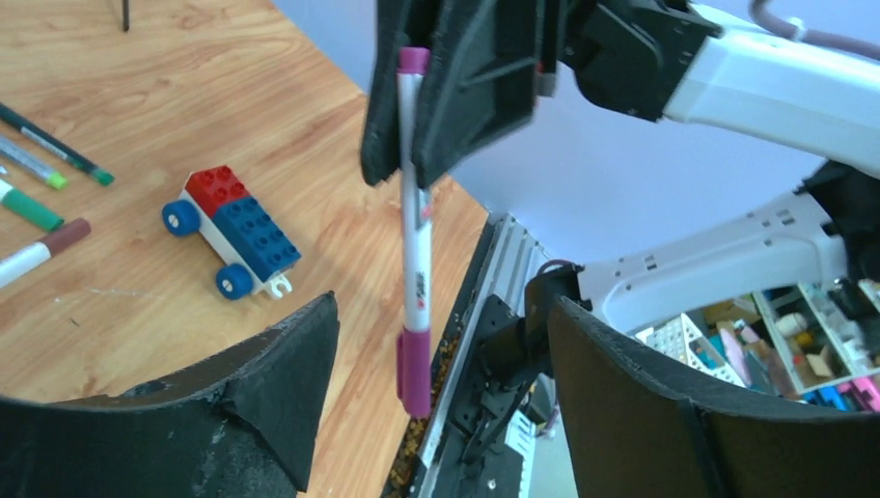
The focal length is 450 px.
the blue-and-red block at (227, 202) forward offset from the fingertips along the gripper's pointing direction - 16 cm.
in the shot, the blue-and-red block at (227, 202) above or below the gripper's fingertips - Above.
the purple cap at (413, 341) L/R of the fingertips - Left.
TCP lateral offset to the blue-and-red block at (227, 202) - Left by 17 cm.
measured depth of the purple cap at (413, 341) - 17 cm.
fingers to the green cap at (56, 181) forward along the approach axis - 15 cm.
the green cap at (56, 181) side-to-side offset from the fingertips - Left by 26 cm.
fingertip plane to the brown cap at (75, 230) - 11 cm.
